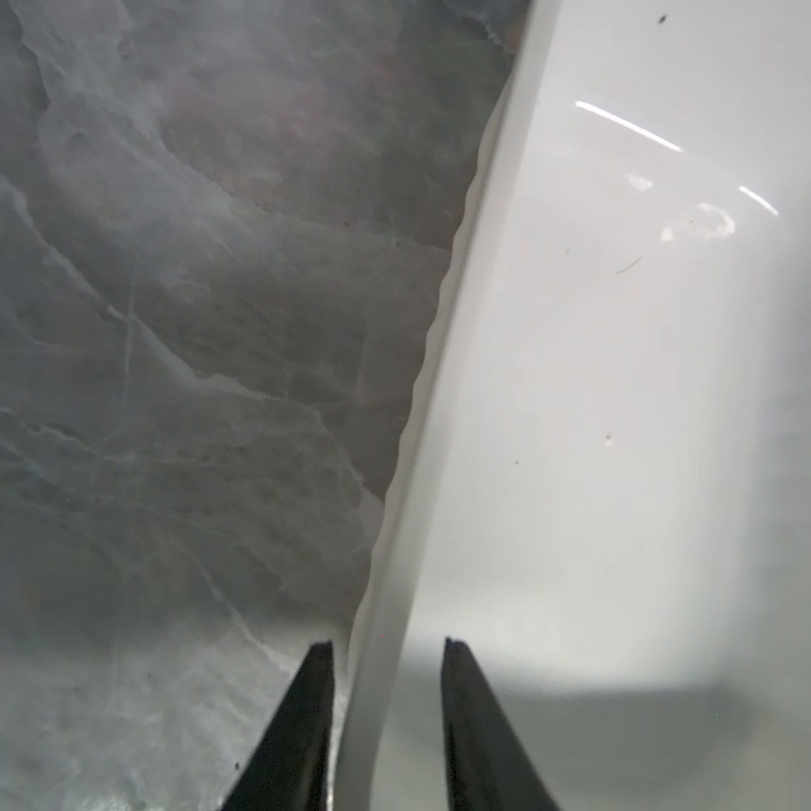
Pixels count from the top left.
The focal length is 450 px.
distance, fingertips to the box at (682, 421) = 128 mm
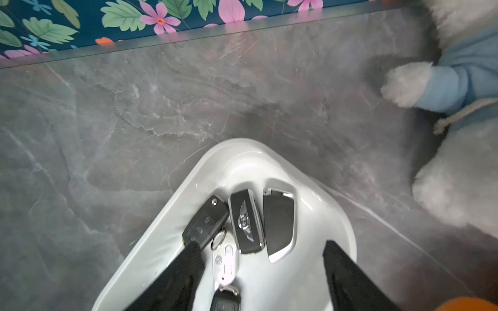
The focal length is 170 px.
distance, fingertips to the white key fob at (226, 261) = 133 mm
